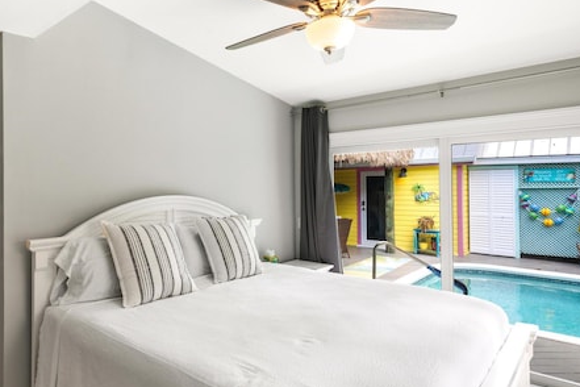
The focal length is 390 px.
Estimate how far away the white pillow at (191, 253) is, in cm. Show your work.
Edge pixels: (184, 221), (201, 276)
Physical size ~ 41.3 cm
Size in pixels = sqrt((201 - 184)**2 + (276 - 221)**2) = 58 px
Depth = focal length * physical size / size in pixels = 390 * 41.3 / 58 = 277.7 cm
